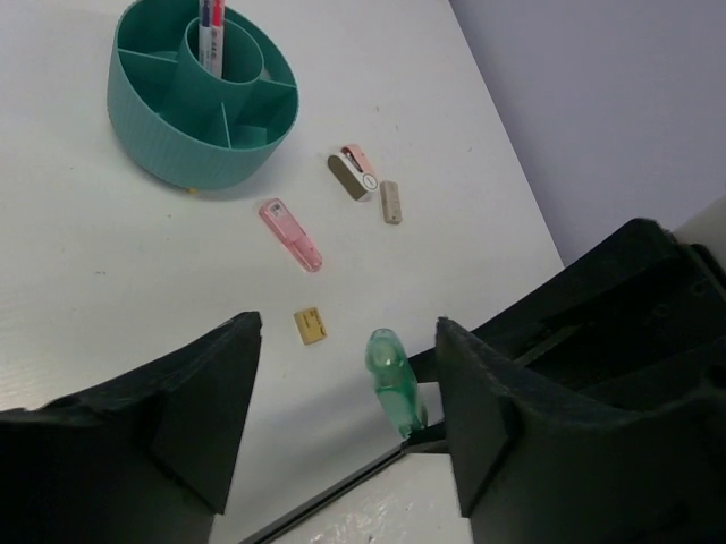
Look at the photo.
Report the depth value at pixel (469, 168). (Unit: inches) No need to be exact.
27 in
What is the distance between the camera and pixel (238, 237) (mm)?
430 mm
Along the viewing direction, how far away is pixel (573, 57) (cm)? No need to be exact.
70 cm
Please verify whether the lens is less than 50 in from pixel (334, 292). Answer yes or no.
Yes
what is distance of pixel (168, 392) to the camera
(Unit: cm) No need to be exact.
8 cm
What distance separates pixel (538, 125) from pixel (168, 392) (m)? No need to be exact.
0.82 m
